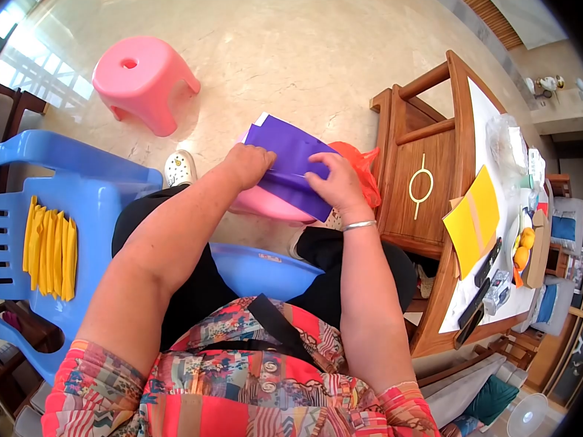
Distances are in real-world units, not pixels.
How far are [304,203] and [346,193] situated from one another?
0.549 ft

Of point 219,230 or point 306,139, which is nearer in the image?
point 306,139

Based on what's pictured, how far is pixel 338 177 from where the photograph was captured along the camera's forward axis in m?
0.42

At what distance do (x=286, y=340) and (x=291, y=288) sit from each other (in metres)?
0.21

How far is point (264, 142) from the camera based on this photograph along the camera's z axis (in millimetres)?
537

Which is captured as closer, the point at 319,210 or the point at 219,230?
the point at 319,210

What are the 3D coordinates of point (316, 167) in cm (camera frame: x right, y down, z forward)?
(6.2, -12.7, 55.5)

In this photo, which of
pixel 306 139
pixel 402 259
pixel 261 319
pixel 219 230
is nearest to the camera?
pixel 261 319

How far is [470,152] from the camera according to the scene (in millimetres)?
415

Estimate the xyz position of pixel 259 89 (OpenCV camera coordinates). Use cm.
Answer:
(-12.4, -52.8, 81.7)

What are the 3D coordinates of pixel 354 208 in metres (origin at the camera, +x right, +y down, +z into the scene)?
(0.114, -0.019, 0.402)

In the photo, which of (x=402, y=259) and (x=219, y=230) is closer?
(x=402, y=259)

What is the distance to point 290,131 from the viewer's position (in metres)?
0.55

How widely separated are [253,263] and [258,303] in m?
0.22

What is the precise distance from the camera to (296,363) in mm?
228

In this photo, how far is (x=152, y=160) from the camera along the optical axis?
785 millimetres

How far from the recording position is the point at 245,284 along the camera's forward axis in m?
0.46

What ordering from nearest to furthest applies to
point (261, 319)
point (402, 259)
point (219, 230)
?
point (261, 319)
point (402, 259)
point (219, 230)

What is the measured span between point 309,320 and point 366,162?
2.043 ft

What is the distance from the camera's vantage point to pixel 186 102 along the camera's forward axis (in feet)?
2.58

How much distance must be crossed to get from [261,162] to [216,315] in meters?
0.29

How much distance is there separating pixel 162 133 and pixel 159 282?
0.75m

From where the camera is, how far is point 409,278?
0.46m
